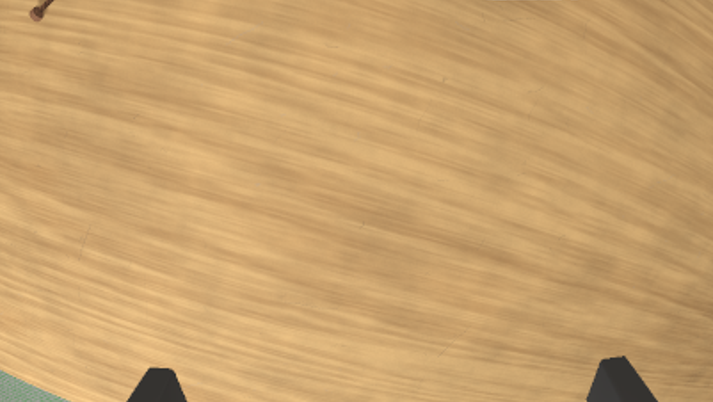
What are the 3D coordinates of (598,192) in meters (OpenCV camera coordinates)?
(0.193, -0.008, 0.324)

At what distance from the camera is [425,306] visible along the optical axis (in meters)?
0.371

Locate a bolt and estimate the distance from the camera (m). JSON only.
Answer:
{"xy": [38, 11], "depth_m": 0.262}

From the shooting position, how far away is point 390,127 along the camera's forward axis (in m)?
0.308

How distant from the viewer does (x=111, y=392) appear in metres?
0.434

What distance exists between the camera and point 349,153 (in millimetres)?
317

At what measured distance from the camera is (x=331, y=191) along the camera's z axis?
32.9cm

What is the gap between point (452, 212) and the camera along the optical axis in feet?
1.095

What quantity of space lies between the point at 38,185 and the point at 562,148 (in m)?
0.436

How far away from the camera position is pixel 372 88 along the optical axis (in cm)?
29.7

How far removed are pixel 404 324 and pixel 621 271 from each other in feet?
0.671

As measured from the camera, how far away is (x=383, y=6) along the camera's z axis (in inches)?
10.80

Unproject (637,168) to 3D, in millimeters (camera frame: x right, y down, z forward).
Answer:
(226, -29, 314)
